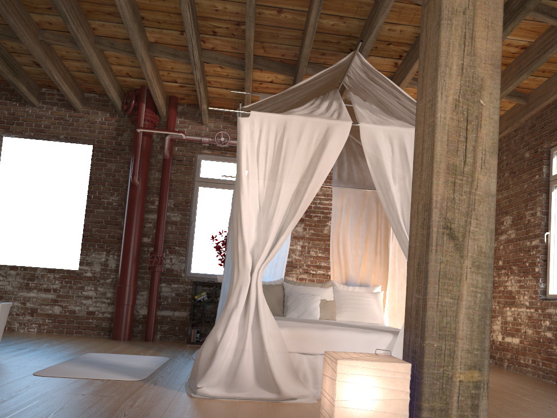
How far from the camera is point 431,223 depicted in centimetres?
210

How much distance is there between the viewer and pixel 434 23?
2.34 metres

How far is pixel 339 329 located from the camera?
3.86 meters

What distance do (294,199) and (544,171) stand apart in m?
3.64

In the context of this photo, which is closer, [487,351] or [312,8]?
[487,351]

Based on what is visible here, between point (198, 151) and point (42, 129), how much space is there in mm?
2150

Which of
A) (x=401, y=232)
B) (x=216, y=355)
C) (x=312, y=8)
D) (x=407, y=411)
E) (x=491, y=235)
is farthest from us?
(x=312, y=8)

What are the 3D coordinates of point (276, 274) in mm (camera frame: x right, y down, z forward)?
(-19, 779, 5941)

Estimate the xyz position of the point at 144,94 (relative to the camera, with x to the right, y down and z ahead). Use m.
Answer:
(-1.79, -1.52, 7.01)

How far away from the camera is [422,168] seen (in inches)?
90.0

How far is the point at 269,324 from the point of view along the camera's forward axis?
12.2ft

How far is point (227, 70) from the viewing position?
6406mm

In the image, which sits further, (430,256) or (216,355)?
(216,355)

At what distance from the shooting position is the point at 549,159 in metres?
5.90

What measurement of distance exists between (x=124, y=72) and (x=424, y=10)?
16.6ft

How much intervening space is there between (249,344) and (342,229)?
2.75m

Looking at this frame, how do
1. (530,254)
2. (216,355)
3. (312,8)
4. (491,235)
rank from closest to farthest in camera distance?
1. (491,235)
2. (216,355)
3. (312,8)
4. (530,254)

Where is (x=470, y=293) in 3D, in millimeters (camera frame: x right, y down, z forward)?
(806, 351, 2056)

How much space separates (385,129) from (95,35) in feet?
12.1

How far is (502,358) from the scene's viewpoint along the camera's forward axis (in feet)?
20.5

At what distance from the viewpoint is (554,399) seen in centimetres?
416

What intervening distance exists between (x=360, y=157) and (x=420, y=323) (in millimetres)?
3777

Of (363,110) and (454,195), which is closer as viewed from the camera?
(454,195)
